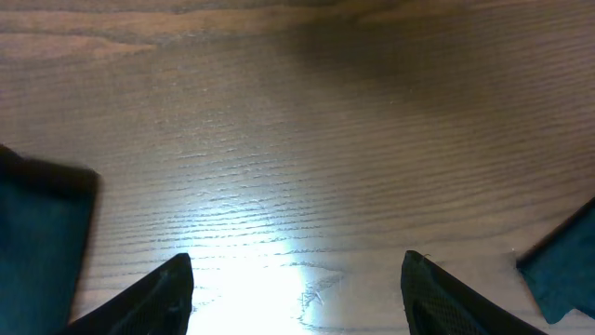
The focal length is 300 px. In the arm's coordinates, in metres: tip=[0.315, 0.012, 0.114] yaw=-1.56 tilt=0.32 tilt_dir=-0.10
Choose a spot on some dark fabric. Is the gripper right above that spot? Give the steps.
Dark fabric: at (46, 203)
Where the gripper would land: (289, 195)
Gap right in the image ≈ -0.173 m
Gap up in the image ≈ -0.006 m
Image right, in the arm's axes = (cos(yaw), sin(yaw)) = (cos(-1.56), sin(-1.56)) = (0.011, -1.000)
Image up, in the arm's axes = (-sin(yaw), cos(yaw)) = (1.000, 0.011)
Move = gap right * image right + gap up * image up = -0.173 * (0.011, -1.000) + (-0.006) * (1.000, 0.011) = (-0.008, 0.173) m
New position = tip + move = (0.315, 0.012) + (-0.008, 0.173) = (0.307, 0.185) m
Distance to move = sqrt((-0.008)^2 + 0.173^2) = 0.173 m
Lined up (within 0.02 m)? 0.173 >= 0.02, so no
